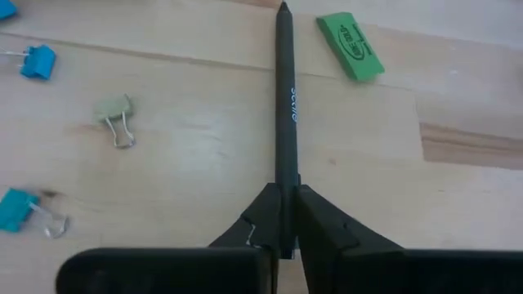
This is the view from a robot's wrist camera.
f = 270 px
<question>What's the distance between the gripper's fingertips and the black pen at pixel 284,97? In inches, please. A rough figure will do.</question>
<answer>2 inches</answer>
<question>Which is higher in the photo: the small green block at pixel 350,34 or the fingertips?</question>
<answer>the small green block at pixel 350,34</answer>
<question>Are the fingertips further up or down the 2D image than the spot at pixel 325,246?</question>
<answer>up</answer>
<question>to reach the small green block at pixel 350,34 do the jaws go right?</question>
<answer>yep</answer>
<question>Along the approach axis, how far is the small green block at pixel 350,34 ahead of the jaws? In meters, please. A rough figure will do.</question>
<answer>0.07 meters</answer>
